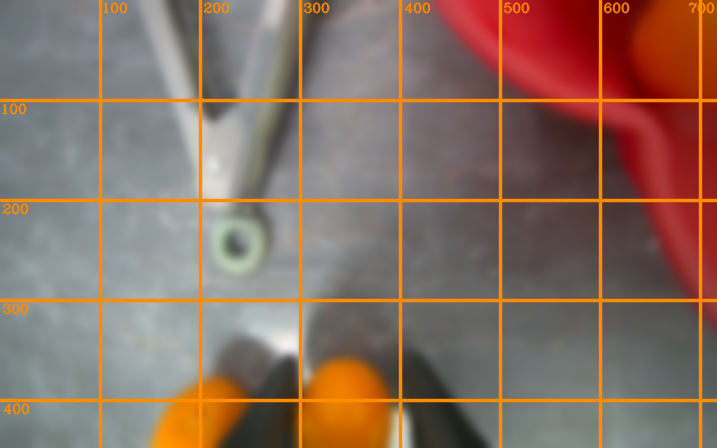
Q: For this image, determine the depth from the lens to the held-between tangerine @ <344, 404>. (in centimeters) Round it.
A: 8
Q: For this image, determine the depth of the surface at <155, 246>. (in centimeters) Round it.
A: 11
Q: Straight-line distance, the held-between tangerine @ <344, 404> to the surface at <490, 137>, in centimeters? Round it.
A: 10
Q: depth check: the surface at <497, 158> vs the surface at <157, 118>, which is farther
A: surface at <157, 118>
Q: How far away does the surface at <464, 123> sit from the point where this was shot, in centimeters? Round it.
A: 9
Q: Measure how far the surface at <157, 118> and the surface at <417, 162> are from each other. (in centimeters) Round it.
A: 11
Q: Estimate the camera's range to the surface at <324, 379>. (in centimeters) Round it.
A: 8
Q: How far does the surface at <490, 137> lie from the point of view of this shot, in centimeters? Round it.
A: 9
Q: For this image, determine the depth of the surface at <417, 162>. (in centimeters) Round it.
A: 9
